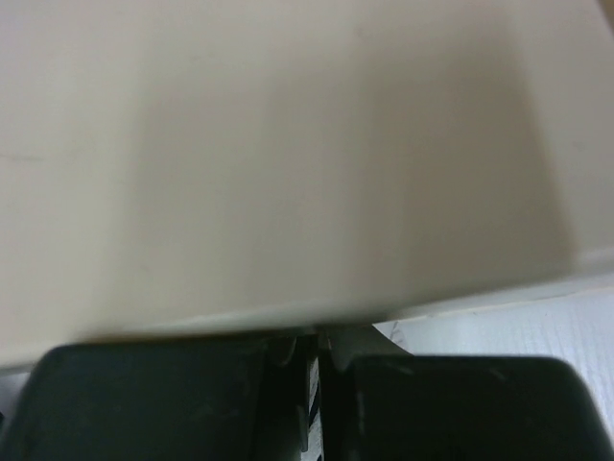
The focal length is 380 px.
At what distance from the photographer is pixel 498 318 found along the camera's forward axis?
240 mm

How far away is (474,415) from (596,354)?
0.26 metres

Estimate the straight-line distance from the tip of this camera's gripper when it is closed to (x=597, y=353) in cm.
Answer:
19.6

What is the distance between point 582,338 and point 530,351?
32 mm

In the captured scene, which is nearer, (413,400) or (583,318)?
(413,400)

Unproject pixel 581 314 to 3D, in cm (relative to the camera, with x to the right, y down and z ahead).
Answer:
(16.9, 5.2, 23.1)

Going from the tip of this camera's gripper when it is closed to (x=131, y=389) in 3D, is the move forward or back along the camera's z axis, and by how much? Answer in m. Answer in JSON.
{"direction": "back", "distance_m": 0.117}

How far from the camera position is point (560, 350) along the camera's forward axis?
22.9cm

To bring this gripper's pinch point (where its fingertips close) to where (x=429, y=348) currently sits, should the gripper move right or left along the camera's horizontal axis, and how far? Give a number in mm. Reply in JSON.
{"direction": "right", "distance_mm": 75}

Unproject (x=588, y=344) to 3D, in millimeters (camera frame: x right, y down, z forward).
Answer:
(169, 69, 227)

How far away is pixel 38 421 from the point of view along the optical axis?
1.20 inches

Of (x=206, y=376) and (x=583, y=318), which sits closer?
(x=206, y=376)

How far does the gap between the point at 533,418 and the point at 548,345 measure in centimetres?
24.5

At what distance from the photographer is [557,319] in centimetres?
23.3

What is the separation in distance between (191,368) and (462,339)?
9.48 inches

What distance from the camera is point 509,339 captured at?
0.773 ft

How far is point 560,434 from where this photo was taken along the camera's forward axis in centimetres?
2.9

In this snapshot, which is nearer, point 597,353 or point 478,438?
point 478,438

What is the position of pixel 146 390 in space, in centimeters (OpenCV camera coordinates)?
(-1.4, 1.4, 3.2)

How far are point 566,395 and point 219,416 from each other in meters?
0.03

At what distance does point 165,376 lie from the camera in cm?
3.3

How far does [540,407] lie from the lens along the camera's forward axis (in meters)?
0.03

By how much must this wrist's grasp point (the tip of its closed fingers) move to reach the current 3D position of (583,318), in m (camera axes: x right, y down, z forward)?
(0.168, 0.035, 0.081)

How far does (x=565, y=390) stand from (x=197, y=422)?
0.102 feet

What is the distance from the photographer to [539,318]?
23.5 centimetres
